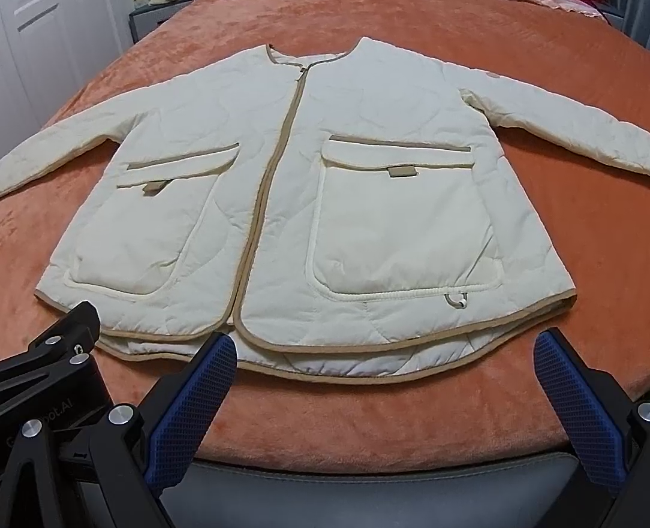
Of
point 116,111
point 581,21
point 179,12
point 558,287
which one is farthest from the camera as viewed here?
point 179,12

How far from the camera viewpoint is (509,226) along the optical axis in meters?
0.306

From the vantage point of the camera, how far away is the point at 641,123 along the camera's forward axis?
0.461 meters

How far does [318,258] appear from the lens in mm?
307

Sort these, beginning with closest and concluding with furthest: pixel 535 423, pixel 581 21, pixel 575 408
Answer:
pixel 575 408 → pixel 535 423 → pixel 581 21

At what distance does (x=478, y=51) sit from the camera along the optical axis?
2.136 feet

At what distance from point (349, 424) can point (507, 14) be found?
1.227 m

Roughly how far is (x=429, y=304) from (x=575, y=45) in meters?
0.965

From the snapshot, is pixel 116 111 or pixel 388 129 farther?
pixel 116 111

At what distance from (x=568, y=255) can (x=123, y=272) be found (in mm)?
421

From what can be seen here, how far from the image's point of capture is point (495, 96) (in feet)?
1.403

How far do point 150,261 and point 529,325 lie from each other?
334mm

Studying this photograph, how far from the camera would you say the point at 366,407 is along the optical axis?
24.9 centimetres

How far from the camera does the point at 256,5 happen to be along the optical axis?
1.020 meters

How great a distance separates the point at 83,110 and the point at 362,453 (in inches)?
31.41

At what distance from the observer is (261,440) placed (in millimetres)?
248

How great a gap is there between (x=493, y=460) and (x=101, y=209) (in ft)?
1.544

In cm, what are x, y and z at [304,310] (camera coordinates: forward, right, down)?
(27.9, -1.5, 3.5)

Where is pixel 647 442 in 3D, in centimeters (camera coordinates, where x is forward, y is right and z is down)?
(5.0, 6.6, 4.1)

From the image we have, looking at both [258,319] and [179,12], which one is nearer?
[258,319]

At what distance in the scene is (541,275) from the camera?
26.6cm

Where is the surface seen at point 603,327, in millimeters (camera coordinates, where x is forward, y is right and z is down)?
(250, 232, 60)

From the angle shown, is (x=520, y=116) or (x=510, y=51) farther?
(x=510, y=51)
